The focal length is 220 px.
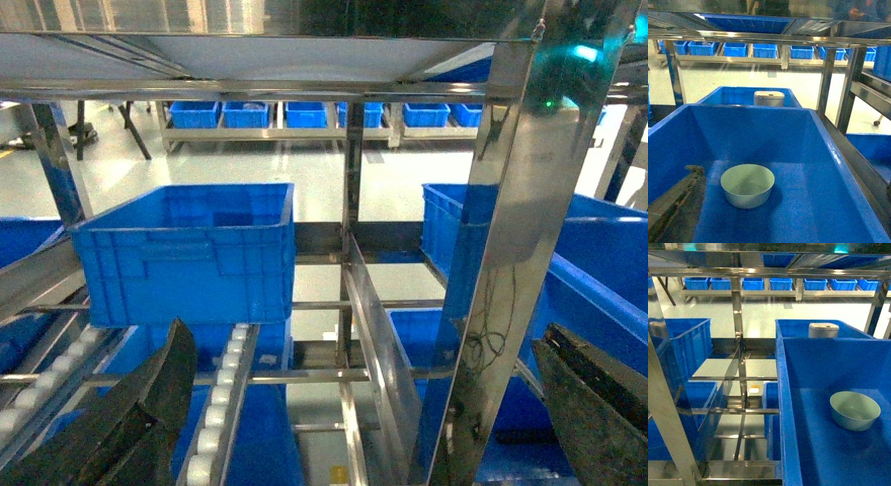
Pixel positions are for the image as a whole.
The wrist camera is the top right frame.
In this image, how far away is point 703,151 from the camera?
63.7 cm

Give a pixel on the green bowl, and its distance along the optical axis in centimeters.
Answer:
(747, 184), 54.3 centimeters

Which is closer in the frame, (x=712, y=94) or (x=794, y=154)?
(x=794, y=154)

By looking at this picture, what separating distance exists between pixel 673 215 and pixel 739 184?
483mm

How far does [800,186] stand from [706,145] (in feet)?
0.928

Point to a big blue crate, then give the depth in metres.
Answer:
(828,171), 0.377 metres

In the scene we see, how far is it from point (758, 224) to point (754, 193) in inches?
3.63

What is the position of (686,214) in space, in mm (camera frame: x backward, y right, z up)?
(-76, -28, -32)

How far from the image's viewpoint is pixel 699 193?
8.8 centimetres

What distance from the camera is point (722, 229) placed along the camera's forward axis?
1.381ft

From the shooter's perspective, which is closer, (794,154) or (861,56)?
(794,154)

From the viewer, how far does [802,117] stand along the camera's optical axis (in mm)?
597

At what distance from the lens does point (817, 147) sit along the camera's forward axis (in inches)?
18.34

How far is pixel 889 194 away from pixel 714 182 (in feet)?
1.668

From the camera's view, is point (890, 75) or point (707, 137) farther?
point (890, 75)

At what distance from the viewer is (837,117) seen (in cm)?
99.7

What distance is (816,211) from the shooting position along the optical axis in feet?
1.439

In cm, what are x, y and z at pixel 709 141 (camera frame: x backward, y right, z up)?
(-63.0, -16.8, -5.7)

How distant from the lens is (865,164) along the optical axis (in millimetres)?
592
